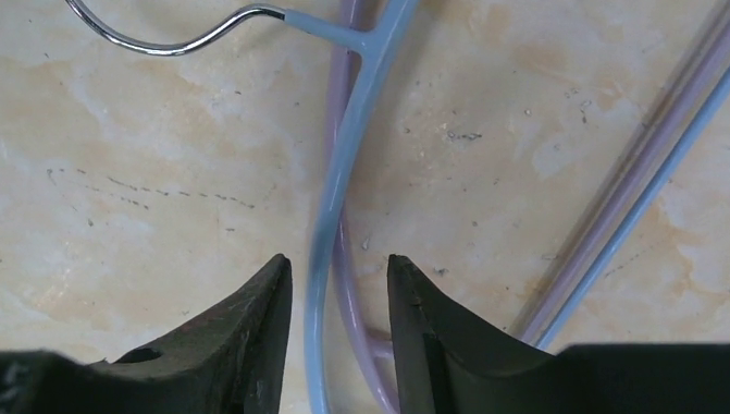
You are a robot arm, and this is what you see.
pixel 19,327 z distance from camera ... 17.9 cm.
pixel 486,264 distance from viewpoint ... 18.1 cm.
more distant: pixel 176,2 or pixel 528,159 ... Pixel 528,159.
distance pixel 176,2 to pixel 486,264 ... 13.8 cm.
